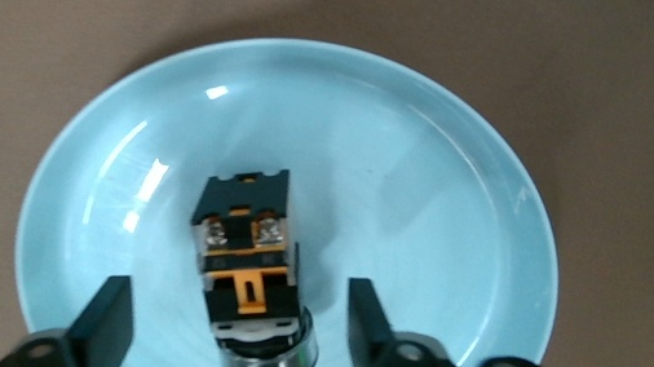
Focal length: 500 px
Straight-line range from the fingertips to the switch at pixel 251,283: 1.0 in.
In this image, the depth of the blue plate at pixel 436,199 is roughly 6.6 in.
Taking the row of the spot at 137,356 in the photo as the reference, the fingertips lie above it.
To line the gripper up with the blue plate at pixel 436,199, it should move 2.6 in right and 1.5 in up.
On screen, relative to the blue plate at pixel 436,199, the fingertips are lower.
